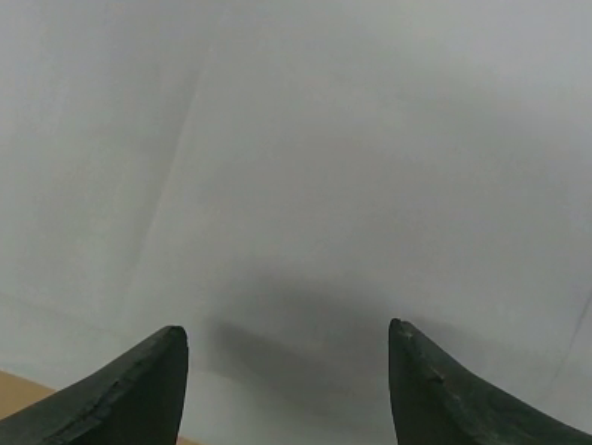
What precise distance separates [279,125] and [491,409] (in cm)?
9.5

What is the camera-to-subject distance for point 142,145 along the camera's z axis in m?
0.164

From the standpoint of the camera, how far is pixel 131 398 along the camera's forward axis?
10.1 cm

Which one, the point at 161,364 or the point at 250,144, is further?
the point at 250,144

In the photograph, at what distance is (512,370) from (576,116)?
6.9cm

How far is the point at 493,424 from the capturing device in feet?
0.266

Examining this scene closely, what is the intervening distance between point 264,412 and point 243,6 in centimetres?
11.4

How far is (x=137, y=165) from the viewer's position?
165 millimetres

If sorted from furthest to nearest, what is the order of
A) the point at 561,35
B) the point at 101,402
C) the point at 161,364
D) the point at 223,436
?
the point at 223,436
the point at 561,35
the point at 161,364
the point at 101,402

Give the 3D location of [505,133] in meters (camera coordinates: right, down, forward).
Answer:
(0.053, -0.022, 0.150)

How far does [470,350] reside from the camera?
0.531 feet

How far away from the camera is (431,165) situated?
15.4 cm

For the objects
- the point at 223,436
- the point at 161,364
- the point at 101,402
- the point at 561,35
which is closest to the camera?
the point at 101,402

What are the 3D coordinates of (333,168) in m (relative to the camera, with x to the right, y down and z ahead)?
(0.010, -0.014, 0.158)

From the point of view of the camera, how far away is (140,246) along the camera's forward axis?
0.170 m

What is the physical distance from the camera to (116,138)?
0.164 m

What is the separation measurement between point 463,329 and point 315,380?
4.5cm

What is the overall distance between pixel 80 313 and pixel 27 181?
41 mm

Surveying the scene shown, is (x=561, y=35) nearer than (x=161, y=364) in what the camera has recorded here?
No

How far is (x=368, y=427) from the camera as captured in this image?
0.173 meters

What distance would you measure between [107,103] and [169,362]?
7.5 cm

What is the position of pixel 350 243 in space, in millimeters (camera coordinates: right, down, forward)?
(15, 6, 161)
